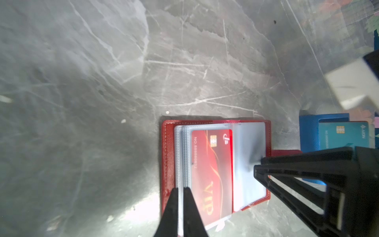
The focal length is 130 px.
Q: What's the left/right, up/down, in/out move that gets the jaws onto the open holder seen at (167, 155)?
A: Travel 1.3 centimetres left, 0.5 centimetres up and 3.4 centimetres forward.
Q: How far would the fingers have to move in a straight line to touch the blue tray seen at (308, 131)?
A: About 24.3 centimetres straight-line.
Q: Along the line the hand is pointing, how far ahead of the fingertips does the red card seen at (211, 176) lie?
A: Roughly 3.4 centimetres.
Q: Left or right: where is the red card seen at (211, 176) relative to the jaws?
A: For the red card seen at (211, 176), it's right.
